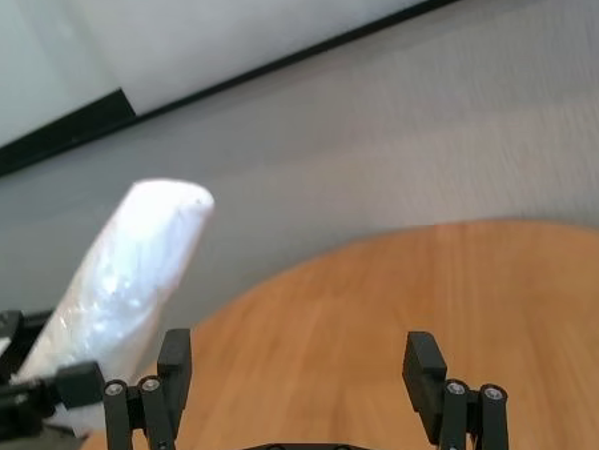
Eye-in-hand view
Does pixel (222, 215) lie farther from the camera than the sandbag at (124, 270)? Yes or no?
yes
